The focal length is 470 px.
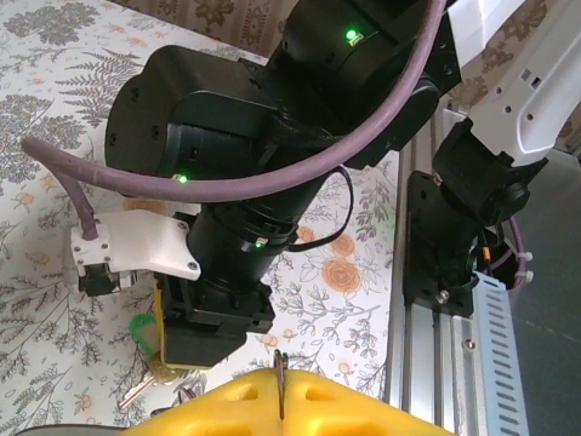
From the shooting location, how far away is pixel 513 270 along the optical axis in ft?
1.773

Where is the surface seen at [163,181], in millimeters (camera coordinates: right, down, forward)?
(-42, -12, 154)

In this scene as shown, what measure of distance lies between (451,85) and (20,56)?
51.5 cm

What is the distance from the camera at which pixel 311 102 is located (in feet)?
0.756

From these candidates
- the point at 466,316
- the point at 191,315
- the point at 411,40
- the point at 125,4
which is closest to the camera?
the point at 411,40

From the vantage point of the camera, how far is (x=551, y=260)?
57.0 centimetres

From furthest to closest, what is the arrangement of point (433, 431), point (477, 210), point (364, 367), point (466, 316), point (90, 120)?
1. point (90, 120)
2. point (466, 316)
3. point (477, 210)
4. point (364, 367)
5. point (433, 431)

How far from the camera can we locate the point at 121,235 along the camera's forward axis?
10.49 inches

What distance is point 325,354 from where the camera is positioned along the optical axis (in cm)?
40.2

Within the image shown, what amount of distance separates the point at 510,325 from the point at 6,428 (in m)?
0.450

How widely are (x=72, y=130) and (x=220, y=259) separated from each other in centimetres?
31.6

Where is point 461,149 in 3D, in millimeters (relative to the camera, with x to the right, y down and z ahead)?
(155, -62, 436)

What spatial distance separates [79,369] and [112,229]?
133mm

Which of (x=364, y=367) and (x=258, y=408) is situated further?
(x=364, y=367)

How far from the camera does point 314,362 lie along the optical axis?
0.394m

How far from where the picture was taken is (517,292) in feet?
1.705

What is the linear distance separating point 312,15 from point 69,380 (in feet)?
0.952

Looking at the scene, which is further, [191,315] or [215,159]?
[191,315]

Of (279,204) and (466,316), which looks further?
(466,316)

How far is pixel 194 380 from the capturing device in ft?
1.164

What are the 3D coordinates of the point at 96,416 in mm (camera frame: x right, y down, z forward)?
(-134, 137, 319)

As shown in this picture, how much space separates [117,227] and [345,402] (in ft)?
0.732

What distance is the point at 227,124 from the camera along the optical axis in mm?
204
